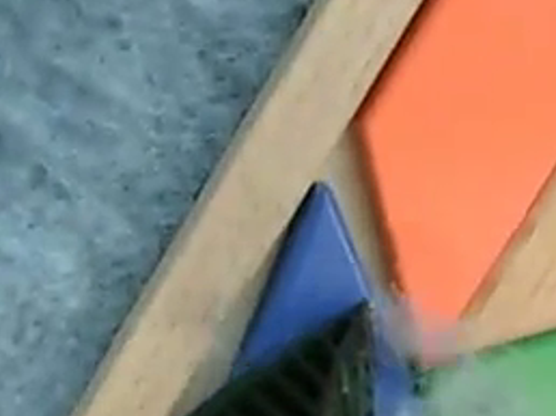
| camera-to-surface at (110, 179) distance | 12.7cm |
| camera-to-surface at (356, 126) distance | 12.1cm |
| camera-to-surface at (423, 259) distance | 12.5cm |
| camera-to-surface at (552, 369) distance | 12.9cm |
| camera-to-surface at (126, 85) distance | 12.4cm |
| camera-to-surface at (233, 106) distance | 12.6cm |
